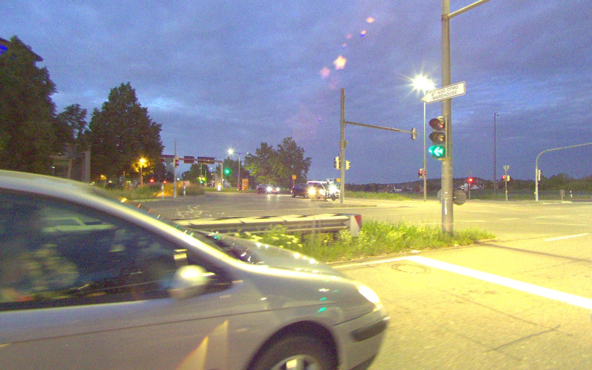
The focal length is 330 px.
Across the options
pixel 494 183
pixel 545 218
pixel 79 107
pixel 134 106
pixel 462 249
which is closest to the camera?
pixel 462 249

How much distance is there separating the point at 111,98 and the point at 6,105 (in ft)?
56.8

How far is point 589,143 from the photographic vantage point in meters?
33.9

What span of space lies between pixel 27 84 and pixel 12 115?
3229mm

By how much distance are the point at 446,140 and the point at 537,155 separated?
35754mm

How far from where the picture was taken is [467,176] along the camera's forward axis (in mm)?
55582

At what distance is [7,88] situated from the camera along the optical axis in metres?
24.3

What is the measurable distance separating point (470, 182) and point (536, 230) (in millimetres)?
39858

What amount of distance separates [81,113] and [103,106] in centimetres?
956

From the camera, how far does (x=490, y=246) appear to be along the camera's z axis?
849 centimetres

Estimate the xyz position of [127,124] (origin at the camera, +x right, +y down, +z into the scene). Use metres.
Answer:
(-19.52, -6.68, 37.69)

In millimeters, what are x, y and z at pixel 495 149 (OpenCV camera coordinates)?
(29958, -5086, 50196)

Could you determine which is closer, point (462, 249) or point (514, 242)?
point (462, 249)

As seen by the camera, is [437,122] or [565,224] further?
[565,224]

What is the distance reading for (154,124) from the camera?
43723 millimetres

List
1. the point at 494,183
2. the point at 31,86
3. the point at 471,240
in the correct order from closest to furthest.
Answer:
the point at 471,240
the point at 31,86
the point at 494,183

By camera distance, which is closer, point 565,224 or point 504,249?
point 504,249

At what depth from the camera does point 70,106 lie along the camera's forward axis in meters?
30.1

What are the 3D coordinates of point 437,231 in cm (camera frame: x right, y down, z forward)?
(432, 136, 1018)

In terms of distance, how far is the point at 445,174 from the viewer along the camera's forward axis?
31.3 feet

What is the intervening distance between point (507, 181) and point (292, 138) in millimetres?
42709

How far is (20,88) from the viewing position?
25.1m

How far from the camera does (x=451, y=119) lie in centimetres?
961
